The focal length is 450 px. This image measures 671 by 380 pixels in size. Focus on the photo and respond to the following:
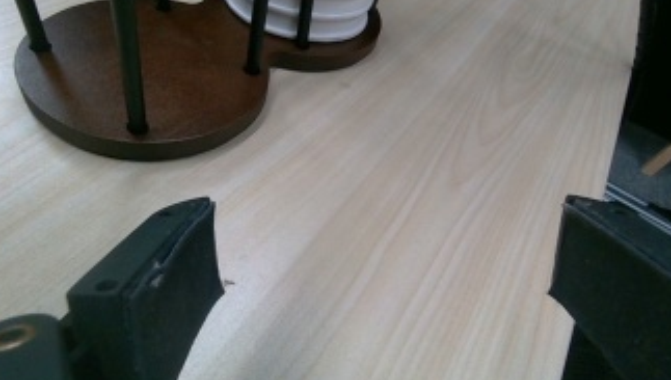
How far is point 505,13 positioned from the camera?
0.360 m

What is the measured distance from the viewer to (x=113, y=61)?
0.203 meters

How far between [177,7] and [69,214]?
0.427 ft

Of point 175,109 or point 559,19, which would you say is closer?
point 175,109

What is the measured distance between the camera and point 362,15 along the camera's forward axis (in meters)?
0.256

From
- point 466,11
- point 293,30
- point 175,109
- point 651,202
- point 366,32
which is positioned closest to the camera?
point 175,109

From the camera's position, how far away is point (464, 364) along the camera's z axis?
164mm

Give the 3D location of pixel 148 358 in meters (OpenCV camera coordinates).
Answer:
(-0.029, 0.026, 0.069)

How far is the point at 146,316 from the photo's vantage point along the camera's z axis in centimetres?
6.8

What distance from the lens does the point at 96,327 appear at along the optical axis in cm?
6.4

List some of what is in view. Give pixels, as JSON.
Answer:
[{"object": "holder", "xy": [152, 79]}]

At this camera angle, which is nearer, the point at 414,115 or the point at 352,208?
the point at 352,208

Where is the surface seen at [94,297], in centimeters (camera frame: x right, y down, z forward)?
(-3.3, 1.5, 6.2)

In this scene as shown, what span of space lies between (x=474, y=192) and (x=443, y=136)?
0.039 m

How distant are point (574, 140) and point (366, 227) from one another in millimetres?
161

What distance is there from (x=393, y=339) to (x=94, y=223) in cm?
11.7

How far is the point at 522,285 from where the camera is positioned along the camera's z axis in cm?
19.3

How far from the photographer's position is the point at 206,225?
9.5 cm
